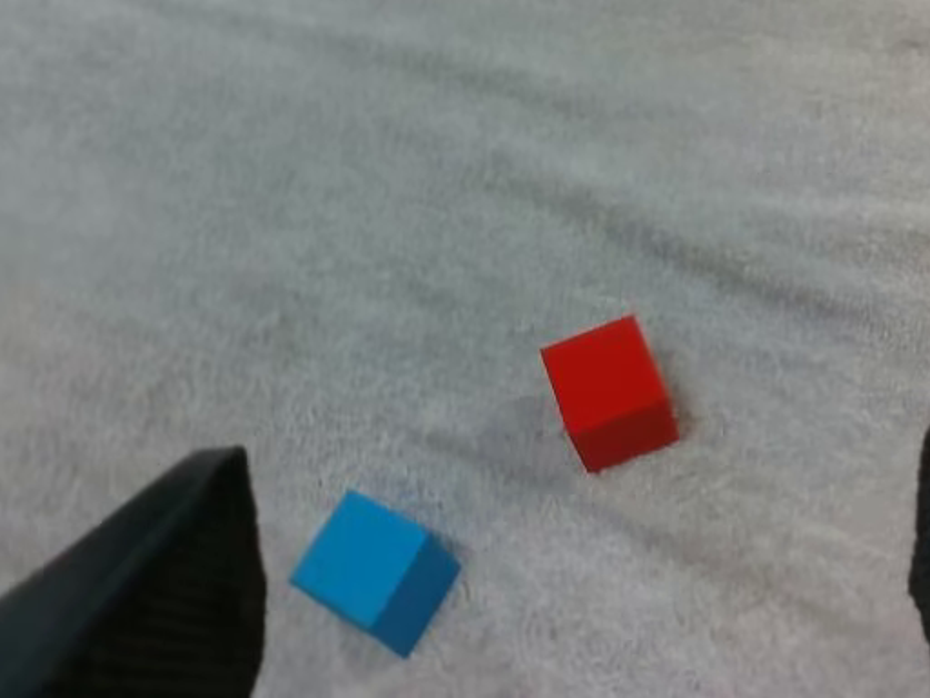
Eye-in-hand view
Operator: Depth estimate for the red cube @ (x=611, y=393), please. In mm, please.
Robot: Roughly 401 millimetres.
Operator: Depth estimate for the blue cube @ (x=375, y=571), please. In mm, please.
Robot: Roughly 383 millimetres.
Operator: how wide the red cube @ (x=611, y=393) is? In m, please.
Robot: My estimate is 0.039 metres.
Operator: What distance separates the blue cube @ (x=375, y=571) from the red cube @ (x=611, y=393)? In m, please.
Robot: About 0.104 metres apart.
